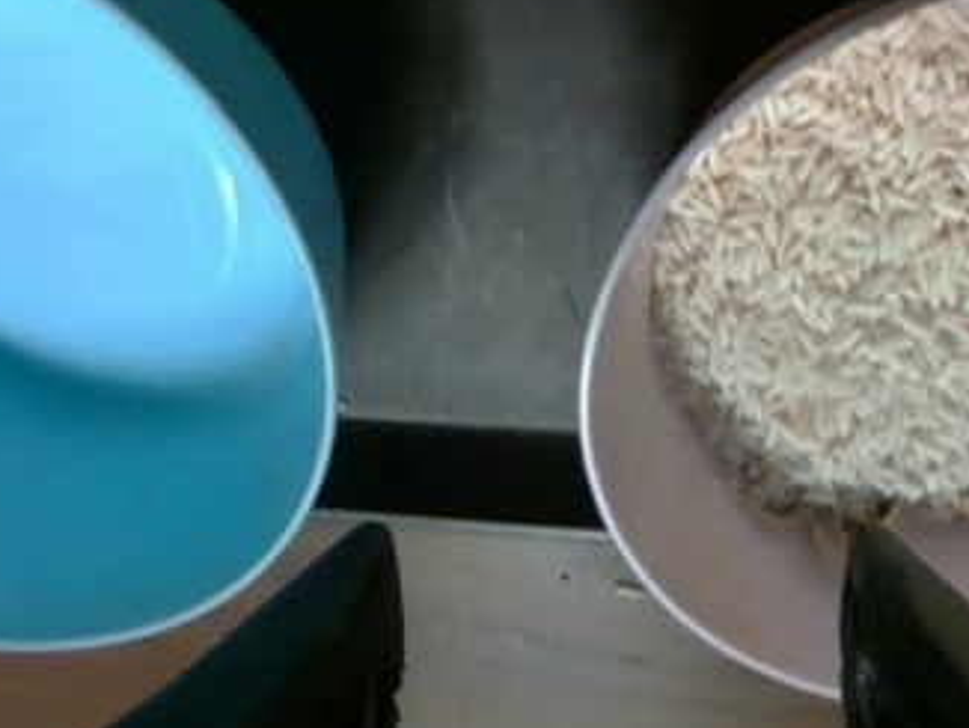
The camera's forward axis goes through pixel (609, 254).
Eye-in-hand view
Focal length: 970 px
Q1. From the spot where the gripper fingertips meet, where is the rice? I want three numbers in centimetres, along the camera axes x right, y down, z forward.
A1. 4.8, -4.4, 6.1

